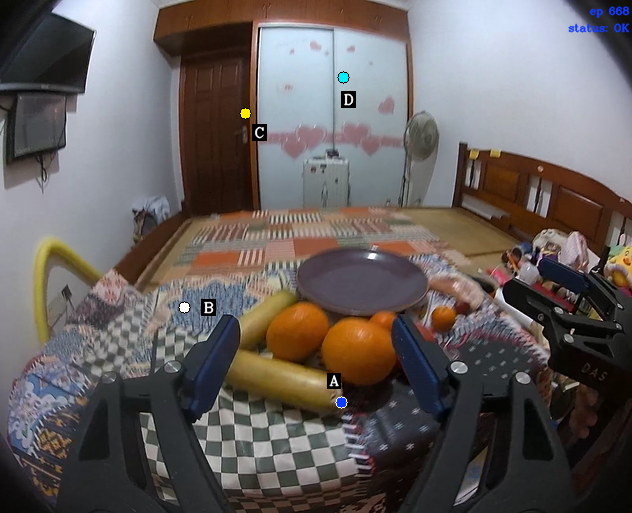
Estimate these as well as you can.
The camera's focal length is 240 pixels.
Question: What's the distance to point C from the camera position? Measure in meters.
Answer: 2.30 meters

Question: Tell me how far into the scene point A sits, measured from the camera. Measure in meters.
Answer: 0.16 meters

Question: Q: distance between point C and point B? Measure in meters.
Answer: 2.66 meters

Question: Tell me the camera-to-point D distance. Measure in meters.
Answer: 1.81 meters

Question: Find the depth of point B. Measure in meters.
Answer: 0.31 meters

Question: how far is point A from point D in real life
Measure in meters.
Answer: 2.42 meters

